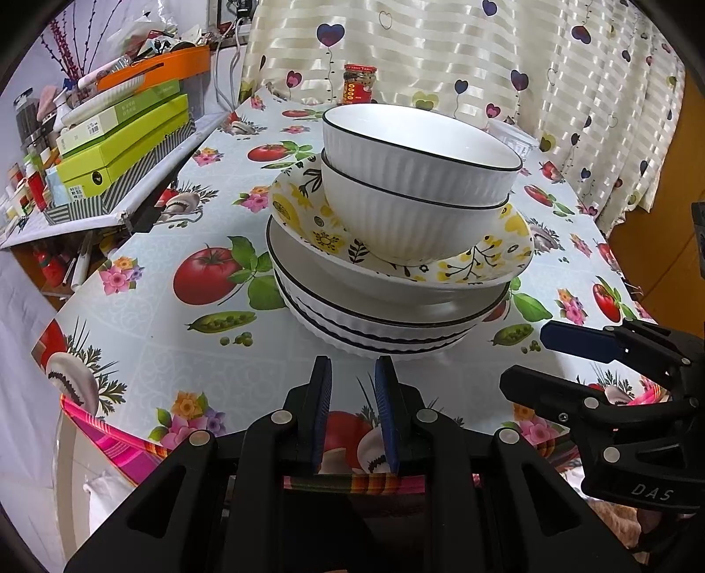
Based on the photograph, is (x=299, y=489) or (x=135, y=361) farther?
(x=135, y=361)

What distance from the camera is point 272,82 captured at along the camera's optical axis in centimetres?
51.8

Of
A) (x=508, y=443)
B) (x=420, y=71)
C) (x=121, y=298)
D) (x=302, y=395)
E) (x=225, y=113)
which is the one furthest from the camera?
(x=225, y=113)

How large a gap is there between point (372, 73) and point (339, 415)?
57.2 cm

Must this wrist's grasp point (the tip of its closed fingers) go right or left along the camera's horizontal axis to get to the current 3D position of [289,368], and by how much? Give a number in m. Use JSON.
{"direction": "left", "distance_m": 0.041}

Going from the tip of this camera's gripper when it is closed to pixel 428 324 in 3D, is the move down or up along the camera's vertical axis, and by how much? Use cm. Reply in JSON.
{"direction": "up", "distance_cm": 2.1}

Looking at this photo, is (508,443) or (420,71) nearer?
(508,443)

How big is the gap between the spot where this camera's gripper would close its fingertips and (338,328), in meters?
0.022

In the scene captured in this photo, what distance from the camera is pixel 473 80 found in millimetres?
493

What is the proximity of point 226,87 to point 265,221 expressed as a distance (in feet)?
1.954

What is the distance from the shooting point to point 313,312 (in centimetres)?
14.5

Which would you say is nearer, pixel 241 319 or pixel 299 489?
pixel 299 489

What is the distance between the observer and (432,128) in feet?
0.554

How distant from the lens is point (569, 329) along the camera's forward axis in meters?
0.125

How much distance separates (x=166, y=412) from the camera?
0.471ft

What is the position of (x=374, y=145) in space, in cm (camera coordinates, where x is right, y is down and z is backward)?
(1.0, -6.2, -10.0)

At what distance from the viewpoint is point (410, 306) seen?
0.422 ft

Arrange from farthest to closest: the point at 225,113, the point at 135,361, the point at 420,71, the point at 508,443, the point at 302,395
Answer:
the point at 225,113
the point at 420,71
the point at 135,361
the point at 302,395
the point at 508,443

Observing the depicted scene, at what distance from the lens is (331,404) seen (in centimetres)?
16.5

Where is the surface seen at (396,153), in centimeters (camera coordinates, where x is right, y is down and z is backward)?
(1.8, -5.7, -9.8)

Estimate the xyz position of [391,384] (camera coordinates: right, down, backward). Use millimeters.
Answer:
(15, 33, -97)

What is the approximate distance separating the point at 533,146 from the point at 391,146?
1.678ft

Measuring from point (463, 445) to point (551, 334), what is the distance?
122 mm

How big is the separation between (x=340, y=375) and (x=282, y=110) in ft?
2.060

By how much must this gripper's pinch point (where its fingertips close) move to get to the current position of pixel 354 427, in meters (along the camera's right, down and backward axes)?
(0.003, 0.048, -0.025)

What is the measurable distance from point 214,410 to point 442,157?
0.192m

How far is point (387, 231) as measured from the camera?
0.431 feet
